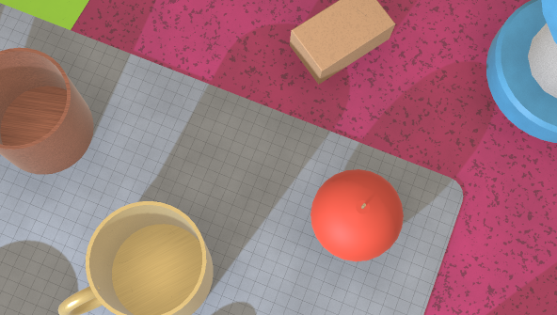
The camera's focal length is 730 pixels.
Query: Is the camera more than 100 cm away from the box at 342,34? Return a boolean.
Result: False
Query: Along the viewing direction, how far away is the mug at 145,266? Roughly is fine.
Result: Around 64 cm.
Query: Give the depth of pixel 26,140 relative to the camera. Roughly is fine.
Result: Around 67 cm.
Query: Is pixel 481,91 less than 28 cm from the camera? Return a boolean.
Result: False
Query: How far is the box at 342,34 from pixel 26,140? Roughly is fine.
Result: Around 30 cm.
